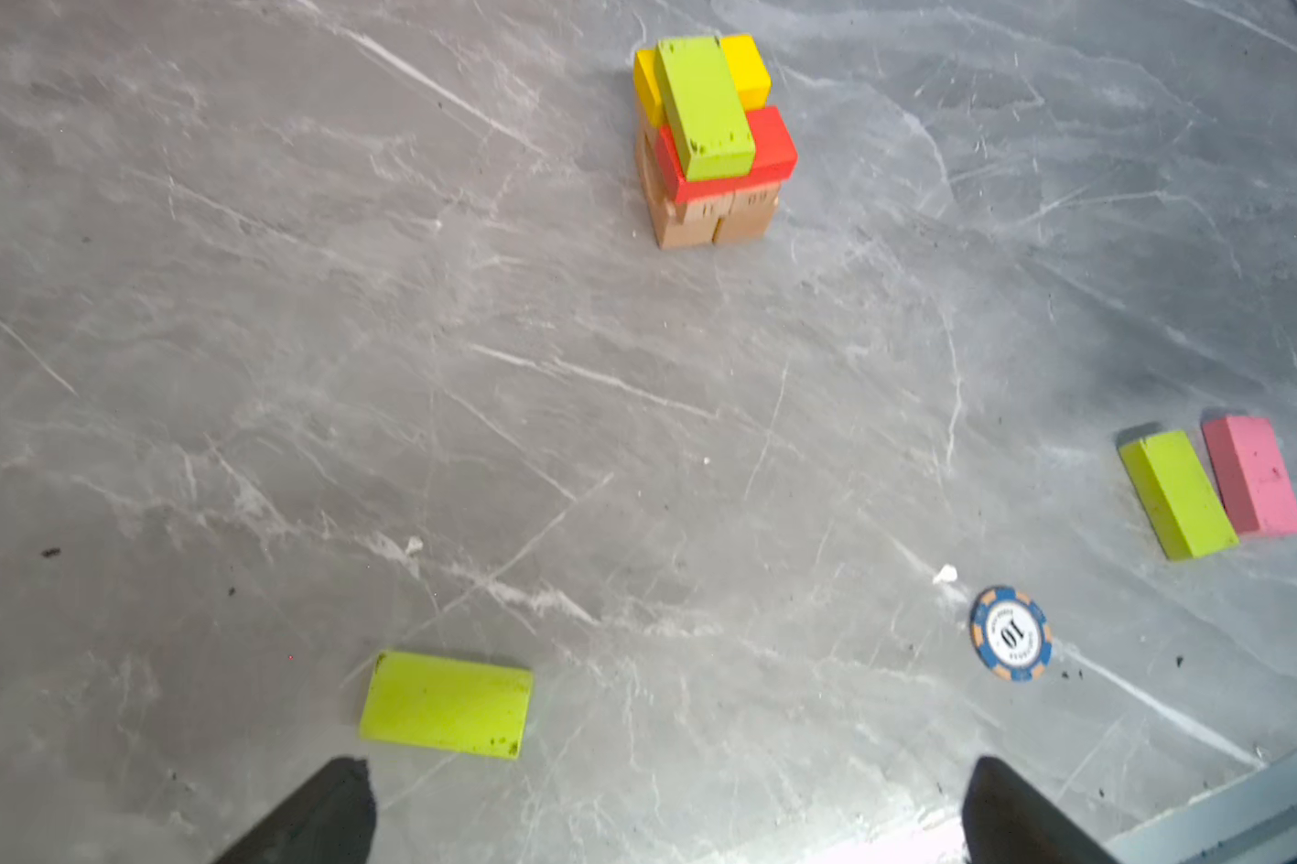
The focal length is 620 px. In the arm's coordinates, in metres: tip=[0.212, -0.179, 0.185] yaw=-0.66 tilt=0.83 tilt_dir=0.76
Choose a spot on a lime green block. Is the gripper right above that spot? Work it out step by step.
Lime green block: pixel (437, 702)
Where the gripper would land: (593, 727)
Error right in the picture ≈ -0.061 m
Error up in the picture ≈ 0.011 m
Picture right, in the arm's axes = (cos(yaw), sin(yaw)) = (cos(-0.66), sin(-0.66)) = (0.790, -0.613)
Picture up, in the arm's axes = (-sin(yaw), cos(yaw)) = (0.613, 0.790)
Move = error right × picture right + error up × picture up = -0.061 × (0.790, -0.613) + 0.011 × (0.613, 0.790) = (-0.041, 0.046) m
Target = tip + move = (0.212, -0.179) + (-0.041, 0.046) = (0.171, -0.133) m
Length of the move = √((-0.041)² + 0.046²) = 0.062 m
Lined up (within 0.02 m)? 0.062 ≥ 0.02, so no
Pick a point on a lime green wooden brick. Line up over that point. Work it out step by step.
Lime green wooden brick: pixel (705, 112)
Where the gripper would land: (593, 727)
Error right in the picture ≈ 0.034 m
Error up in the picture ≈ 0.233 m
Picture right, in the arm's axes = (cos(yaw), sin(yaw)) = (cos(-0.66), sin(-0.66)) = (0.790, -0.613)
Picture up, in the arm's axes = (-sin(yaw), cos(yaw)) = (0.613, 0.790)
Move = error right × picture right + error up × picture up = 0.034 × (0.790, -0.613) + 0.233 × (0.613, 0.790) = (0.170, 0.163) m
Target = tip + move = (0.212, -0.179) + (0.170, 0.163) = (0.382, -0.016) m
Length of the move = √(0.170² + 0.163²) = 0.236 m
Lined up already (within 0.02 m)? 0.236 ≥ 0.02, so no
